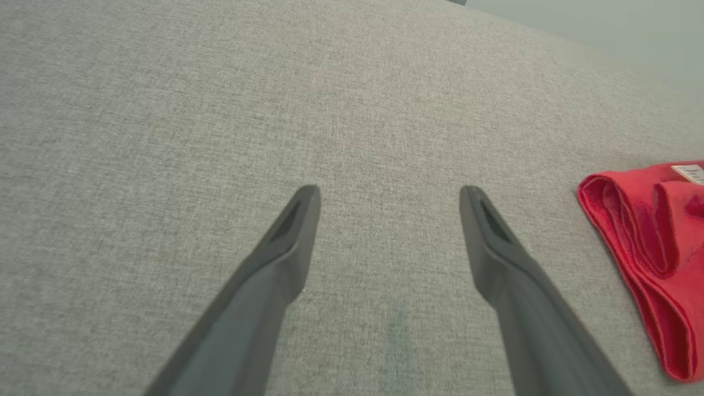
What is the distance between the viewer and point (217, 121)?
0.577 feet

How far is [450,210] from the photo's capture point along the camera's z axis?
0.173 m

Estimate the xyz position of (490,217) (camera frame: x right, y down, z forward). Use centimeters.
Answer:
(3.6, 0.5, 8.7)

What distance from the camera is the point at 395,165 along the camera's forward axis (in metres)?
0.182

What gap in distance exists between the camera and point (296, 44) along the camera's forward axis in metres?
0.230

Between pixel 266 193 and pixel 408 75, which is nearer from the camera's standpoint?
pixel 266 193

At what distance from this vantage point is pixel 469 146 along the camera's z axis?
202 mm

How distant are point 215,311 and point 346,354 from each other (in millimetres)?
77

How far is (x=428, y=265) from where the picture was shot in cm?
15.5

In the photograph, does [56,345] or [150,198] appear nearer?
[56,345]

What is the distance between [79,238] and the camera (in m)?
0.134

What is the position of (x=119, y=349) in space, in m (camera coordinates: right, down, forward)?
(-0.076, 0.050, 0.120)

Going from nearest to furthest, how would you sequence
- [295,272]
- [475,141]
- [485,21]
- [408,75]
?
[295,272] < [475,141] < [408,75] < [485,21]

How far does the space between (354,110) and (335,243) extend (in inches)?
3.40

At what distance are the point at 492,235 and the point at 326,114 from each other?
5.31 inches

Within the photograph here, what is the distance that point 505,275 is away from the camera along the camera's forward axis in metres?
0.073

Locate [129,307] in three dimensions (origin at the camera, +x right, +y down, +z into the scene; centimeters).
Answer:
(-7.6, 3.8, 12.6)

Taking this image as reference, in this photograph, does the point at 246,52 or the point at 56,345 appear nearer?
the point at 56,345

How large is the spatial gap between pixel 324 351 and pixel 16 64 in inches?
8.06

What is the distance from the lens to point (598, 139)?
0.237m

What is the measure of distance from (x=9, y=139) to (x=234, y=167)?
0.305 feet

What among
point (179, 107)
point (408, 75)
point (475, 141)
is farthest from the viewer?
point (408, 75)

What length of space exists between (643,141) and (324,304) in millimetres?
282
